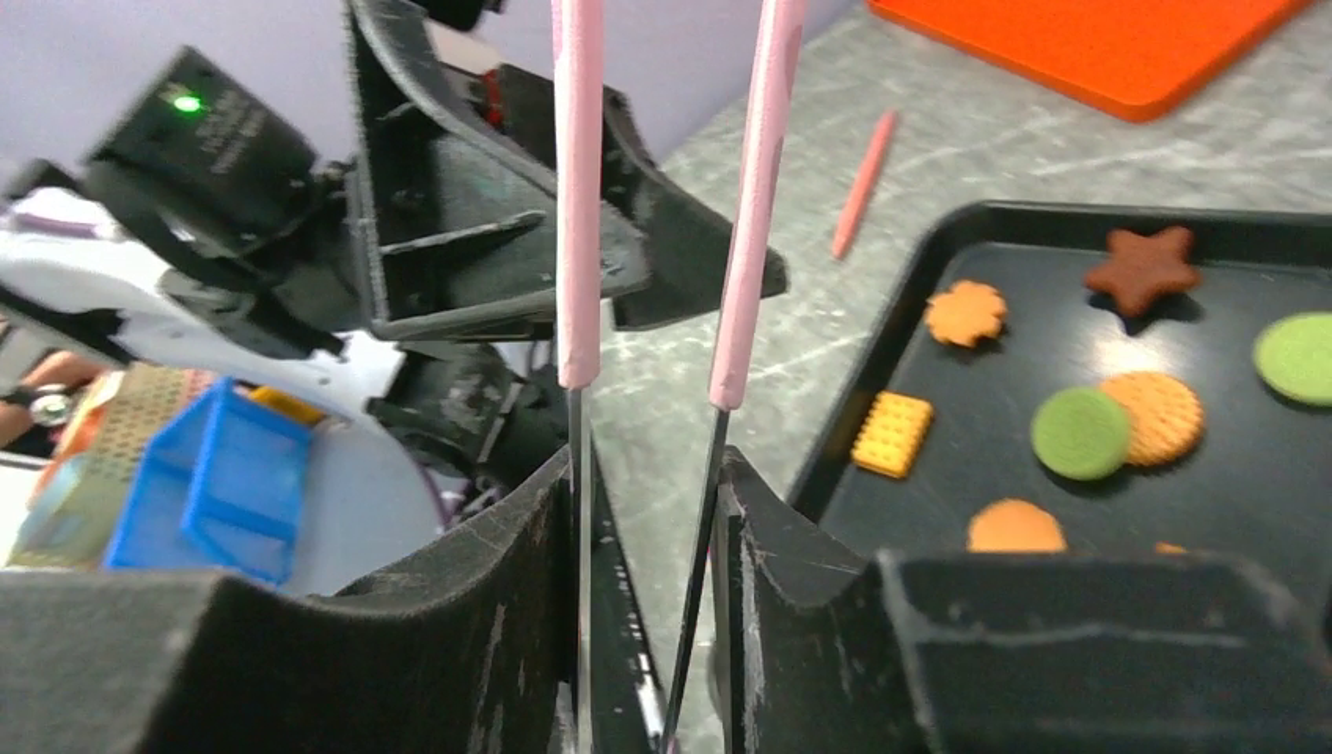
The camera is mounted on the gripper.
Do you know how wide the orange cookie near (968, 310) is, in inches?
1.8
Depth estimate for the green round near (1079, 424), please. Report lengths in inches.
13.0
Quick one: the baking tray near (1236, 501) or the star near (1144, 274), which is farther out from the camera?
star
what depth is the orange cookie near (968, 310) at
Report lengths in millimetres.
401
